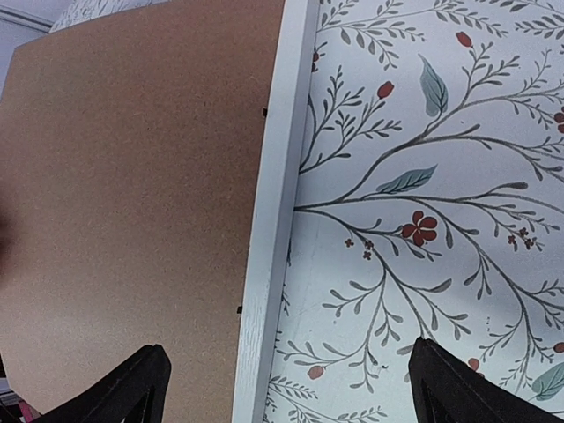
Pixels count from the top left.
Lining up with the brown backing board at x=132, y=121 — what's the left/right and up/down move for the gripper? Reply in plain English.
Answer: Move the gripper 0.103 metres left and 0.065 metres up.
how far till the fingertips are even with the brown backing board
Reply in plain English.
Answer: 0.127 metres ahead.
